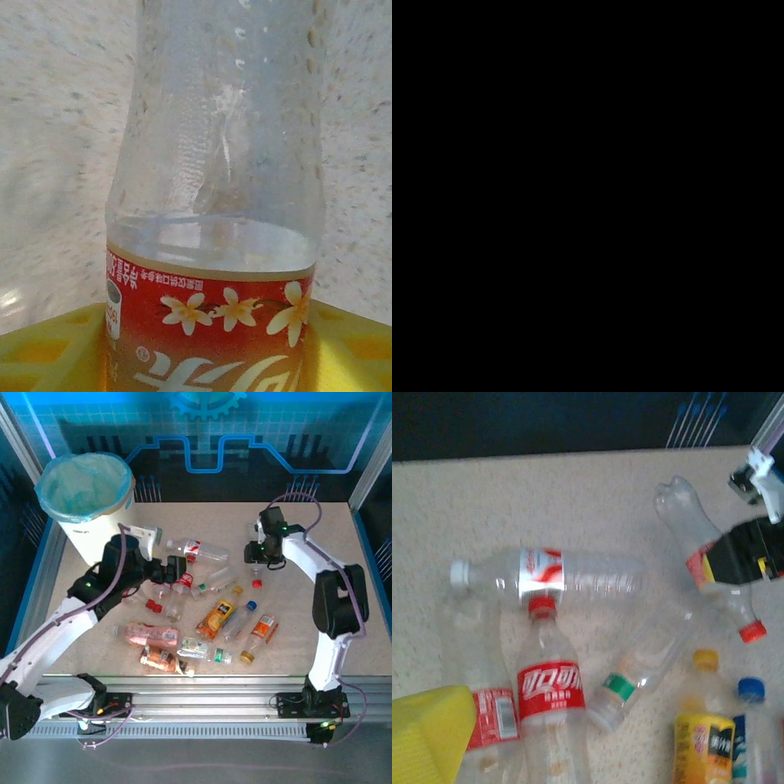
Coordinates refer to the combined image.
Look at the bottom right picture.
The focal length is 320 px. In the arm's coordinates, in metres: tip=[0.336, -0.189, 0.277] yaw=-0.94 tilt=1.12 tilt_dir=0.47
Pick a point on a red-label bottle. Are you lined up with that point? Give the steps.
Red-label bottle: pixel (549, 694)
Spot straight below the gripper: (551, 774)
Offset right in the image ≈ -0.011 m
Offset up in the image ≈ 0.061 m
Image right, in the arm's axes = (cos(yaw), sin(yaw)) = (cos(-0.94), sin(-0.94)) = (0.590, -0.808)
Image up, in the arm's axes = (-sin(yaw), cos(yaw)) = (0.808, 0.590)
Move = offset right · image right + offset up · image up = -0.011 · (0.590, -0.808) + 0.061 · (0.808, 0.590) = (0.043, 0.045) m
Target = tip + move = (0.336, -0.189) + (0.043, 0.045) = (0.379, -0.144) m
Distance to move = √(0.043² + 0.045²) = 0.062 m
Lined up (within 0.02 m)? 0.062 ≥ 0.02, so no
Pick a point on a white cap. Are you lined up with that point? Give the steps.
White cap: pixel (461, 573)
Spot straight below the gripper: (551, 774)
Offset right in the image ≈ -0.122 m
Offset up in the image ≈ 0.183 m
Image right, in the arm's axes = (cos(yaw), sin(yaw)) = (cos(-0.94), sin(-0.94)) = (0.590, -0.808)
Image up, in the arm's axes = (-sin(yaw), cos(yaw)) = (0.808, 0.590)
Move = offset right · image right + offset up · image up = -0.122 · (0.590, -0.808) + 0.183 · (0.808, 0.590) = (0.076, 0.207) m
Target = tip + move = (0.336, -0.189) + (0.076, 0.207) = (0.412, 0.018) m
Distance to move = √(0.076² + 0.207²) = 0.221 m
Lined up (within 0.02 m)? 0.221 ≥ 0.02, so no
